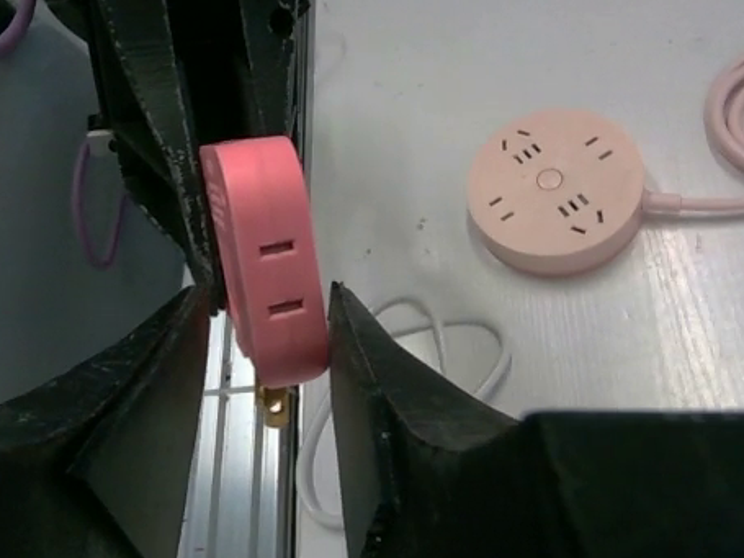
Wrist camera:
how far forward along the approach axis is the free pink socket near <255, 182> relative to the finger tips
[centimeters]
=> 0.9
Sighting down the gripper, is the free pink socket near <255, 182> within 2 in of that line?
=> Yes.
